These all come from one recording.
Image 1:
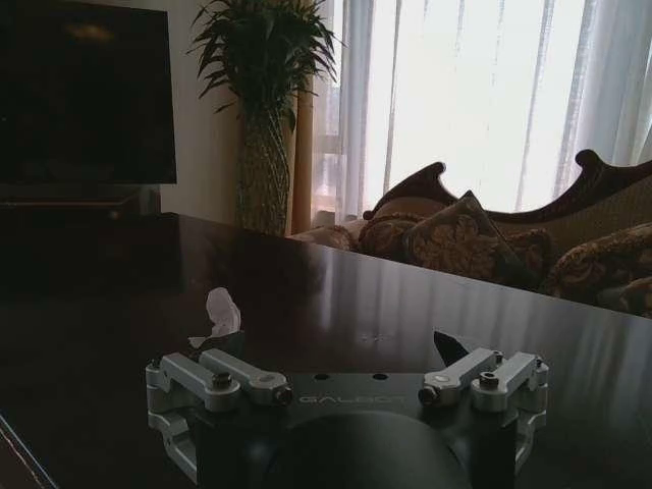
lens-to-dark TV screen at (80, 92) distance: 207 cm.
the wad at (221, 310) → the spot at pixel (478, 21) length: 230 cm.
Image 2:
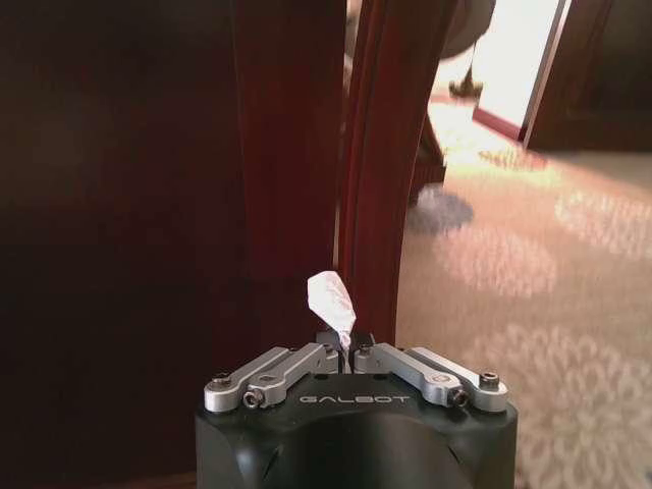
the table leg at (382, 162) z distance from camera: 38 cm.
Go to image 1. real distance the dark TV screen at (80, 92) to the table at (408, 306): 231 cm.
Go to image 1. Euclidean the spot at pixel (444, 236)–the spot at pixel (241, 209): 123 cm.
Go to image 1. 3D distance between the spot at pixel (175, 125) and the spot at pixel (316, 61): 100 cm.
